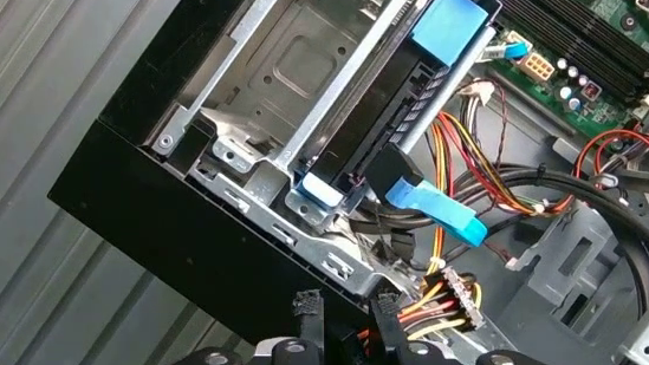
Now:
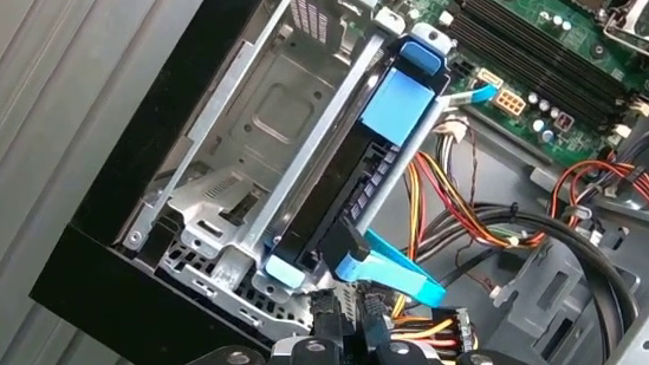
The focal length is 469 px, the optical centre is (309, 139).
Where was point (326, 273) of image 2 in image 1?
[368, 199]
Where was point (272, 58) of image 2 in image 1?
[297, 10]
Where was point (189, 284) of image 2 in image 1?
[221, 194]
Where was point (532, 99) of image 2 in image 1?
[561, 65]
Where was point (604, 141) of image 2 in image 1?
[630, 114]
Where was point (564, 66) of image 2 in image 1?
[595, 35]
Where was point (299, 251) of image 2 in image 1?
[336, 172]
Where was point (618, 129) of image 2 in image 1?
[647, 99]
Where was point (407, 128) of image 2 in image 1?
[457, 49]
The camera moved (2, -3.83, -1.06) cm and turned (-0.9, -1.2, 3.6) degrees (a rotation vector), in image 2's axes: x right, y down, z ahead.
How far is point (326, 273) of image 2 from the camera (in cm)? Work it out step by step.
In image 1: (368, 199)
Lens distortion: small
Without the rotation = (368, 199) rotated by (0.9, 1.2, -3.6) degrees = (381, 188)
Shift in y = 188 - 273 = -85 px
Pixels from centre = 188 - 139 = 49 px
Depth = (focal length × move down - pixels from centre × move ahead) / shift = (469 × (-3.83) - 49 × (-1.06)) / (-85) = (-1796.27 - (-51.94)) / (-85) = -1744.33 / (-85) = 20.5 cm
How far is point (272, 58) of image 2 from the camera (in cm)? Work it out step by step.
In image 1: (297, 10)
Lens distortion: small
Without the rotation = (297, 10) rotated by (0.9, 1.2, -3.6) degrees = (298, 3)
Shift in y = 3 - 58 = -55 px
Pixels from centre = 3 - 139 = -136 px
Depth = (focal length × move down - pixels from centre × move ahead) / shift = (469 × (-3.83) - (-136) × (-1.06)) / (-55) = (-1796.27 - 144.16) / (-55) = -1940.43 / (-55) = 35.3 cm
